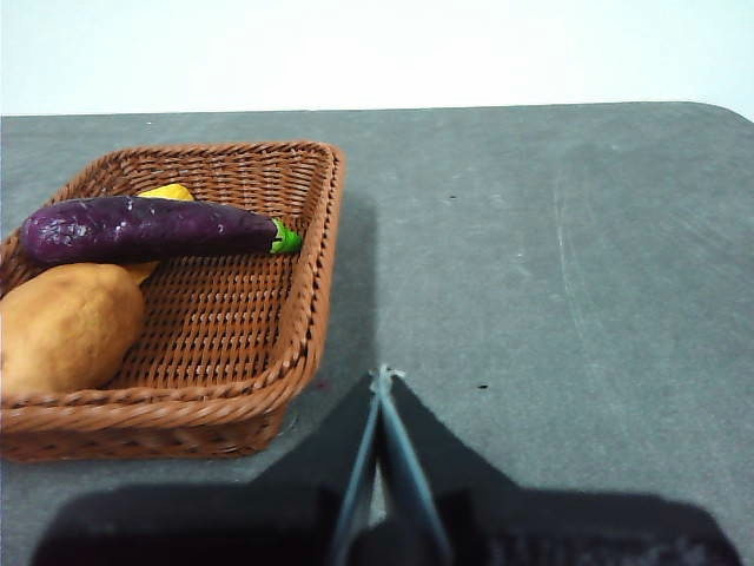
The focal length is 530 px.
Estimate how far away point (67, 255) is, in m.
0.278
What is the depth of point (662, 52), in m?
0.661
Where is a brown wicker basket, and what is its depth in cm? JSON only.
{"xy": [231, 342], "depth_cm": 30.8}
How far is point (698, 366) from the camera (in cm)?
29.9
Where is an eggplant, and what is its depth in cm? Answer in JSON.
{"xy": [100, 229], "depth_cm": 28.4}
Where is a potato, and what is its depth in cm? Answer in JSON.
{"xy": [72, 321], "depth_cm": 24.6}
